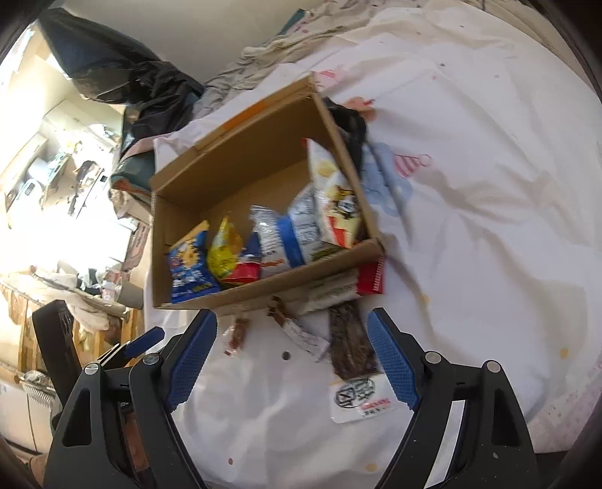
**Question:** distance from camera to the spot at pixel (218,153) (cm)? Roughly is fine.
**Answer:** It's about 27 centimeters away.

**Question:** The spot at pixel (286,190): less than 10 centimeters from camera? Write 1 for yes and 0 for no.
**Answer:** 0

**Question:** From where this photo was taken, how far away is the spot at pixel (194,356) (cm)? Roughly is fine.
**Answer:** Roughly 8 centimeters from the viewpoint.

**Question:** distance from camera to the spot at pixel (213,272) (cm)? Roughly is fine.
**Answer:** 28 centimeters.

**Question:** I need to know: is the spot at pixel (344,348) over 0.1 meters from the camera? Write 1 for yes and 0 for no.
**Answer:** 1

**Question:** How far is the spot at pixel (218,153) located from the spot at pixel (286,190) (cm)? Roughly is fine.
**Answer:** Just about 11 centimeters.

